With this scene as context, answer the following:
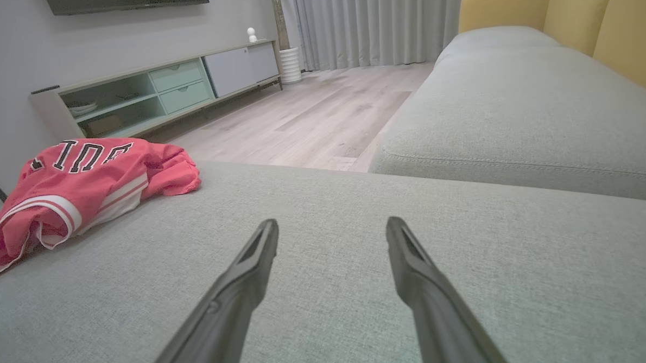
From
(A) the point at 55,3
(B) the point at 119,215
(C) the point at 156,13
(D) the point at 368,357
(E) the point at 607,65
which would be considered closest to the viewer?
(D) the point at 368,357

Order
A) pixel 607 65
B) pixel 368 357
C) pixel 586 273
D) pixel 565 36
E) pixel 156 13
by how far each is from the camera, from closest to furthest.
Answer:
1. pixel 368 357
2. pixel 586 273
3. pixel 607 65
4. pixel 565 36
5. pixel 156 13

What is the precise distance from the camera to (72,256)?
0.29m

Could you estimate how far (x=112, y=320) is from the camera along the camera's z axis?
20.0 centimetres

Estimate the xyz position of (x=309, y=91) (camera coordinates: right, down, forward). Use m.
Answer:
(-0.132, -0.899, 2.767)

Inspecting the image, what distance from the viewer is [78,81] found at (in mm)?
1763

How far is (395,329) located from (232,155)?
1.52 metres

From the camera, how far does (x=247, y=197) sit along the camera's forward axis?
0.34 meters

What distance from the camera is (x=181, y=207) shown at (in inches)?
13.56

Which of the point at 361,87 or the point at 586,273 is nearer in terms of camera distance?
the point at 586,273

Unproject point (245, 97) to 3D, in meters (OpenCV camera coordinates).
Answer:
(-0.829, -0.892, 2.963)

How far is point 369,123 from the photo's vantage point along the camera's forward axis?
1.64m

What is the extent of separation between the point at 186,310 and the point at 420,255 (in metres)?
0.19

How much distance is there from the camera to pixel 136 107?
6.505 feet

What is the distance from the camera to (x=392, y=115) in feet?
5.67

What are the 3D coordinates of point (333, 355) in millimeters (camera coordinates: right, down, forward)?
(6, 102, 147)

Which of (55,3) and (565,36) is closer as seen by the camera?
(565,36)

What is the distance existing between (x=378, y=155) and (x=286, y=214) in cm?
30.2

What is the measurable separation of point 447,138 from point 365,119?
1298mm

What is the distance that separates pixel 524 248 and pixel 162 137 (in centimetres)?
243.4

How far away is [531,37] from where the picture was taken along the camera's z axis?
4.498ft
